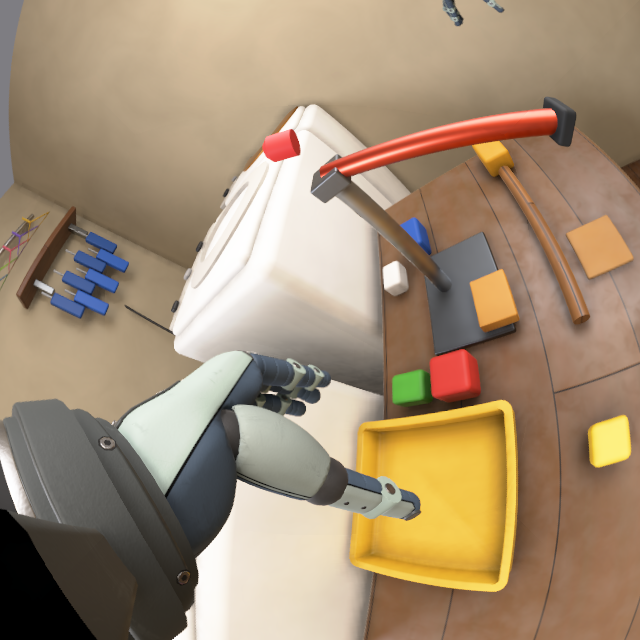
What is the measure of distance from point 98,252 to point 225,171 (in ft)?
3.077

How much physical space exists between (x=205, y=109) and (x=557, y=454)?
1.407 m

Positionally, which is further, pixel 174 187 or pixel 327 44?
pixel 174 187

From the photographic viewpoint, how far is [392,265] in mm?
529

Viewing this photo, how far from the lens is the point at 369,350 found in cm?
64.1

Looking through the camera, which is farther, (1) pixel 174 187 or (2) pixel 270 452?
(1) pixel 174 187

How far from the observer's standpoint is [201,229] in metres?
1.446

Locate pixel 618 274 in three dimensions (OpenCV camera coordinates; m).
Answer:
(0.414, -0.063, 0.213)

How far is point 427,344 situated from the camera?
0.447m

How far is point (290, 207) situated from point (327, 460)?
493mm

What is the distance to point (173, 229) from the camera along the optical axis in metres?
1.443

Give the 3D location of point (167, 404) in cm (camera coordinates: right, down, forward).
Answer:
(-4.1, 2.3, 6.3)

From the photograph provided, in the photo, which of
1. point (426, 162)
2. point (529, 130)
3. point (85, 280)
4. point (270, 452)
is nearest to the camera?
point (270, 452)

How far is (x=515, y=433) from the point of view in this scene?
0.874 feet

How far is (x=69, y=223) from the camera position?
1115mm

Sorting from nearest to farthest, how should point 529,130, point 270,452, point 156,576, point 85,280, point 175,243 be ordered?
point 156,576
point 270,452
point 529,130
point 85,280
point 175,243

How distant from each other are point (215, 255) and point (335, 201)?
309 mm

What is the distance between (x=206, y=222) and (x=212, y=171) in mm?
360

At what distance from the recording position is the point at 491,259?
15.17 inches

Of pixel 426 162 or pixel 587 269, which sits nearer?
pixel 587 269

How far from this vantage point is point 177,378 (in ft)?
4.996

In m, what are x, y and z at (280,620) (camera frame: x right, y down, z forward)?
(-0.054, 0.412, 0.209)

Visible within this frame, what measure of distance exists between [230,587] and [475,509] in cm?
32.7
